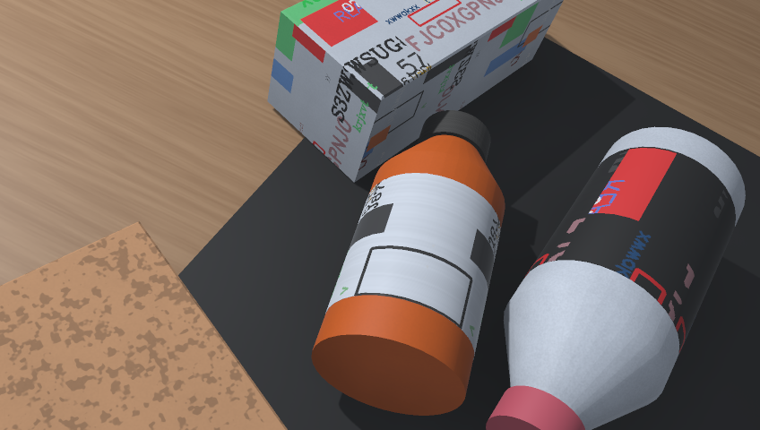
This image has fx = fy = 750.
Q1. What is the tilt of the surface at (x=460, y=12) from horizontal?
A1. approx. 0 degrees

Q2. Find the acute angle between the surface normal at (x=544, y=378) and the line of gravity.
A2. approx. 44 degrees

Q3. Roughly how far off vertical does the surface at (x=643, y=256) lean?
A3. approx. 87 degrees

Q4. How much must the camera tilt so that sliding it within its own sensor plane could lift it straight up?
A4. approx. 53 degrees

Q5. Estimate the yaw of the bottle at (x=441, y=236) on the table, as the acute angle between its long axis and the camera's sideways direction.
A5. approx. 75 degrees

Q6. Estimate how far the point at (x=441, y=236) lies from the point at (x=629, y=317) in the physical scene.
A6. approx. 0.067 m

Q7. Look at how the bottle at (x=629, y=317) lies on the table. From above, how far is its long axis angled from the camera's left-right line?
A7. approx. 56 degrees

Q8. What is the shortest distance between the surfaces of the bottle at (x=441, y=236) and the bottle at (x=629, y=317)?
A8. approx. 0.009 m

